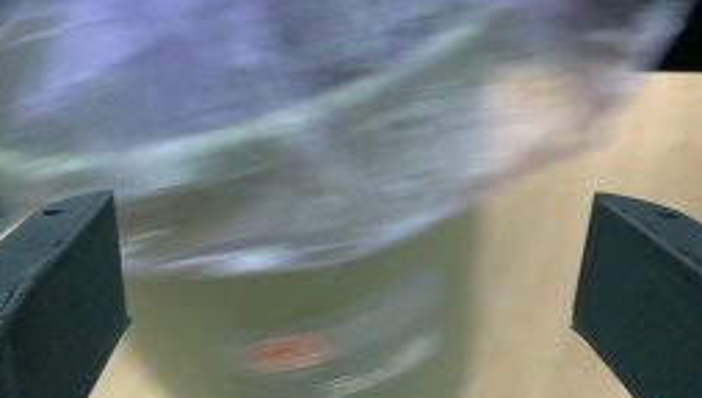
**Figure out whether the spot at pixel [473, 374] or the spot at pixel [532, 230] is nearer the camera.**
The spot at pixel [473, 374]

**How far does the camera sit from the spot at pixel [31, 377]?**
2.8 inches

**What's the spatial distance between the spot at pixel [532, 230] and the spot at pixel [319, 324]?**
8.9 inches

